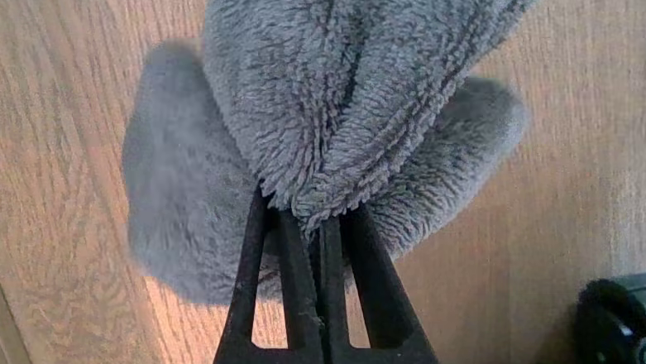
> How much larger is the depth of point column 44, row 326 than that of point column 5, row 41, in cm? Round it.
Roughly 7 cm
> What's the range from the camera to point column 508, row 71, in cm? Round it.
Roughly 49 cm
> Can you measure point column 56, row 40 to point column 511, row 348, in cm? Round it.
Roughly 52 cm
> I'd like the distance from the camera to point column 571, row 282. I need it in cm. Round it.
Roughly 56 cm
